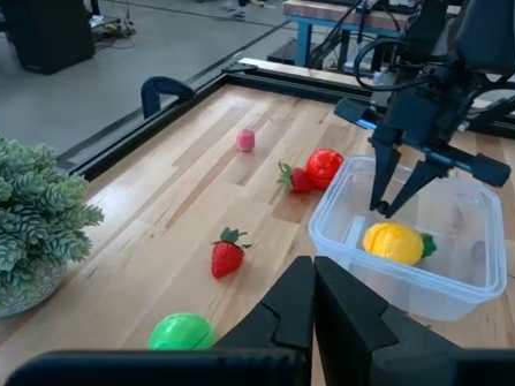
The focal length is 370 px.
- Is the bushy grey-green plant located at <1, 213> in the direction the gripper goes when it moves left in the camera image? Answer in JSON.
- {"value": "yes"}
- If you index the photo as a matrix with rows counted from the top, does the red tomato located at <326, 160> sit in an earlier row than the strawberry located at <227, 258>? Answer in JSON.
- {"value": "yes"}
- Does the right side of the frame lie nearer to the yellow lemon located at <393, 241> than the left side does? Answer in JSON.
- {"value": "yes"}
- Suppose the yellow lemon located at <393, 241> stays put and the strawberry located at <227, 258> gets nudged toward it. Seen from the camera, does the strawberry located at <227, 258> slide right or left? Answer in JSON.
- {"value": "right"}
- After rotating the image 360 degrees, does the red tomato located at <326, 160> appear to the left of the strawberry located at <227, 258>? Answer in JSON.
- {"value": "no"}
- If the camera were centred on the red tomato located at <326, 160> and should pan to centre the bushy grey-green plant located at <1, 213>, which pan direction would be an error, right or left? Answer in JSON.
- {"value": "right"}
